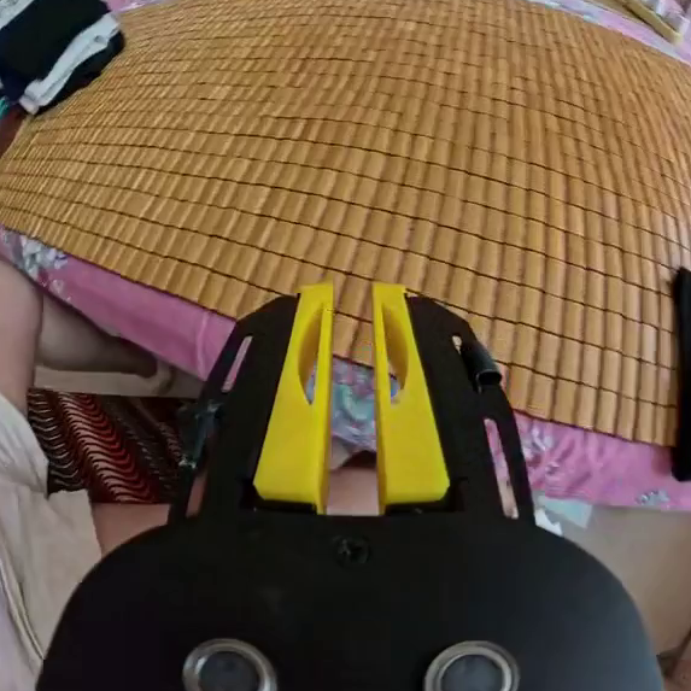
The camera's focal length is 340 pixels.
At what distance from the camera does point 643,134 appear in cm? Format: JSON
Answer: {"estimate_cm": 38.6}
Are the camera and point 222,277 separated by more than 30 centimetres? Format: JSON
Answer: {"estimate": true}
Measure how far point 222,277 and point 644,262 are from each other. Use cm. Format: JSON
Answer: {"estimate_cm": 57.7}
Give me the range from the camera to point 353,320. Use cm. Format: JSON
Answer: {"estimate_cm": 38.8}
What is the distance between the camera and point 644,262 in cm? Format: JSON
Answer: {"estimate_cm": 35.0}
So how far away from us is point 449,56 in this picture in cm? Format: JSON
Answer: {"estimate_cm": 46.4}
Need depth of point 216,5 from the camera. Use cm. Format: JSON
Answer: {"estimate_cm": 61.3}
